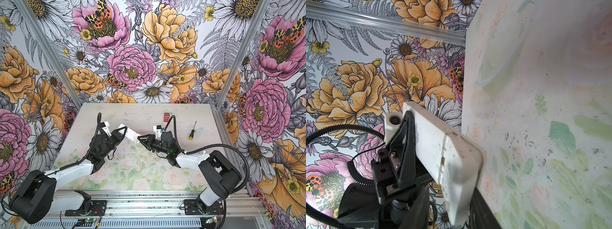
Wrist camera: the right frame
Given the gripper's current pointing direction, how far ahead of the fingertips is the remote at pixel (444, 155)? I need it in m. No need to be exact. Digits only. 0.03
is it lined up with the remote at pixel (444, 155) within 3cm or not Yep
